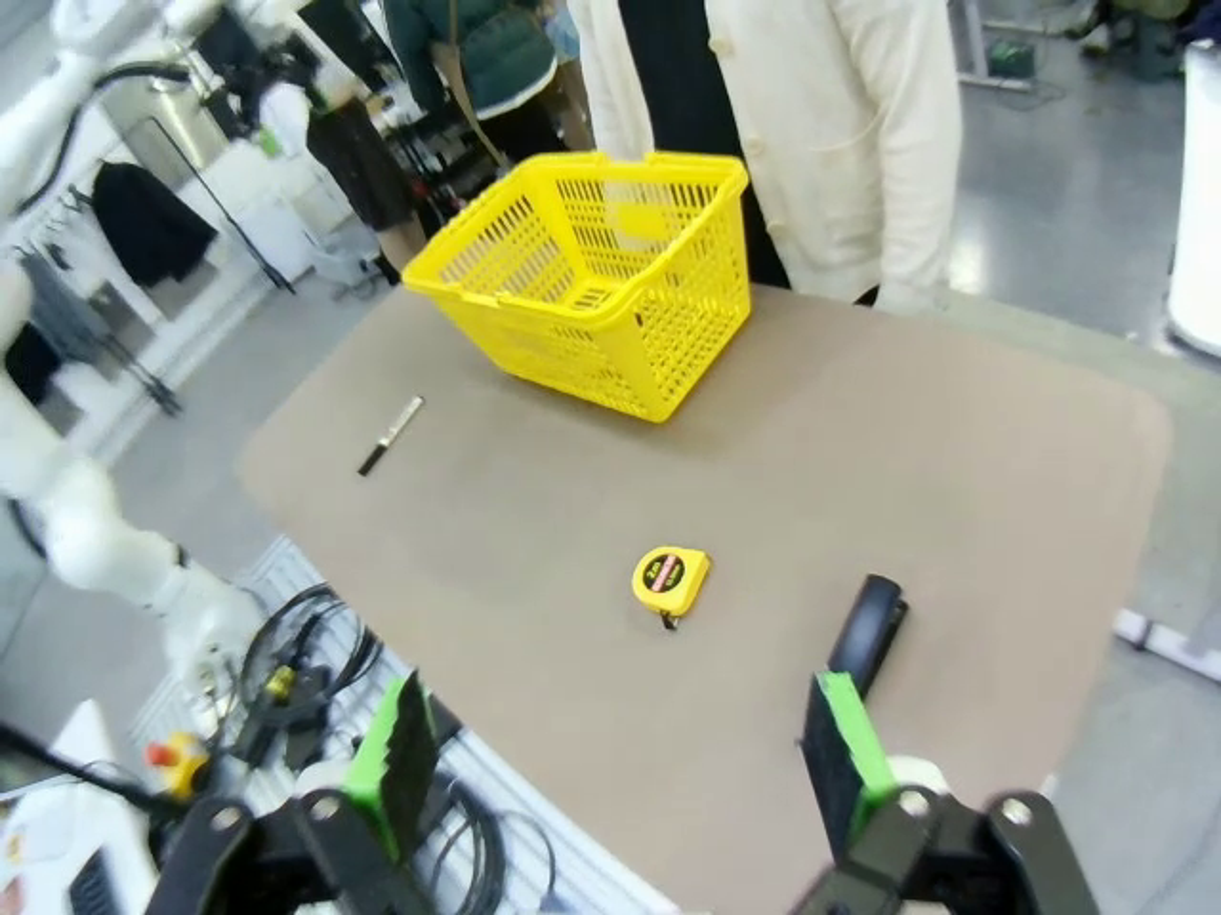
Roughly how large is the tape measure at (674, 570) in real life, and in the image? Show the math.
True span: about 6.2 cm
Edge pixels: (649, 609), (689, 549)
Span in pixels = sqrt((689 - 649)^2 + (609 - 549)^2) = 72 px
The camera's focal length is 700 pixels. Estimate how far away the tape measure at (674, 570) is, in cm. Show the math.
Depth = focal length * true span / span in pixels = 700 * 6.2 / 72 = 60.3 cm
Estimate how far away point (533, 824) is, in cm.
67.0
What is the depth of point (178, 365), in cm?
367.4
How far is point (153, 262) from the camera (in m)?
3.002
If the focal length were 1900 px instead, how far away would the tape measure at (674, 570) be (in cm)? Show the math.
Depth = focal length * true span / span in pixels = 1900 * 6.2 / 72 = 163.6 cm
